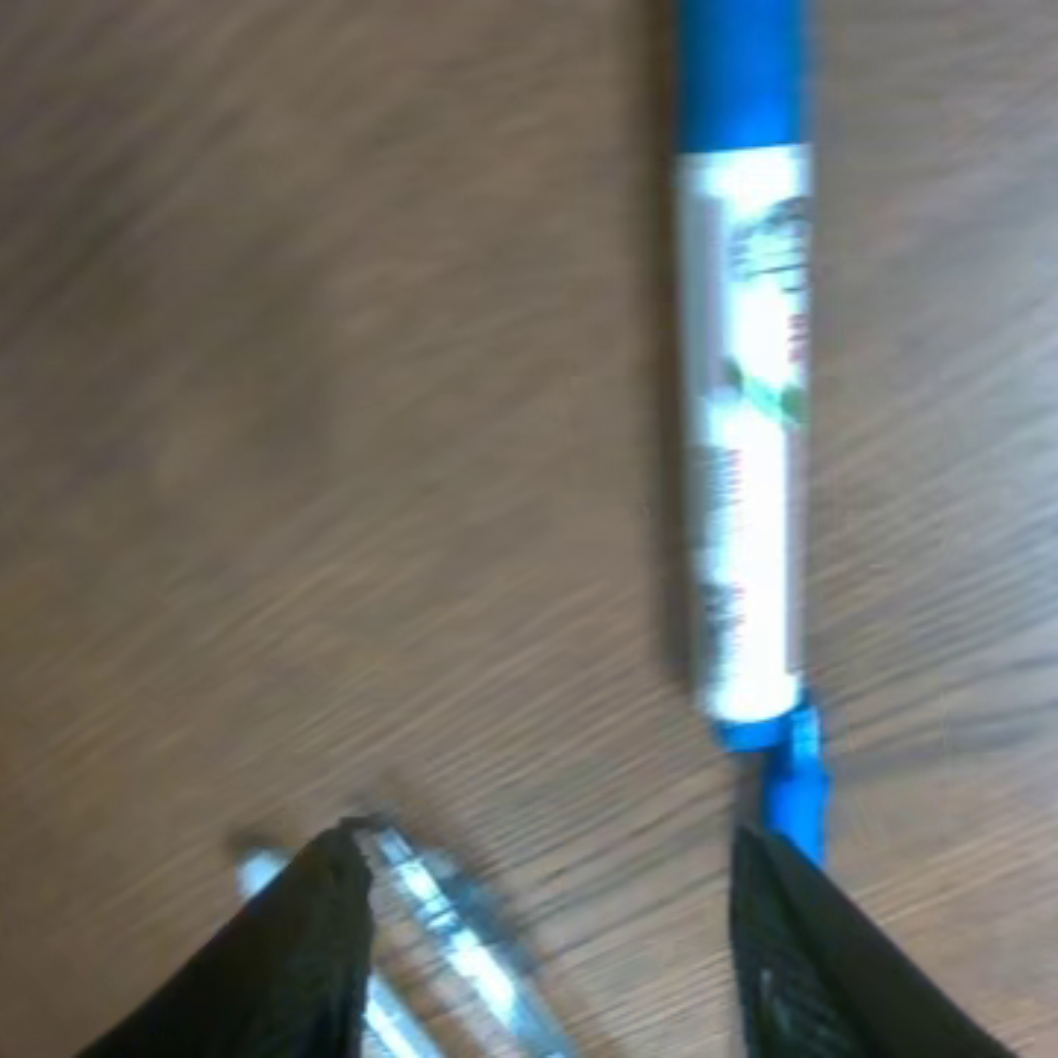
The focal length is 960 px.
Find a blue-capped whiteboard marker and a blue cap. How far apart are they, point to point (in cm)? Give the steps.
Blue-capped whiteboard marker: at (745, 171), depth: about 13.3 cm
Blue cap: at (750, 101), depth: about 13.0 cm
Difference across the image: about 0.8 cm
Depth difference = 13.3 - 13.0 = 0.3 cm
Total distance = sqrt(difference across the image^2 + depth difference^2) = sqrt(0.8^2 + 0.3^2) = 0.9 cm
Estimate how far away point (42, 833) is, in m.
0.217
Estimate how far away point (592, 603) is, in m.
0.178
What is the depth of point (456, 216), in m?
0.153
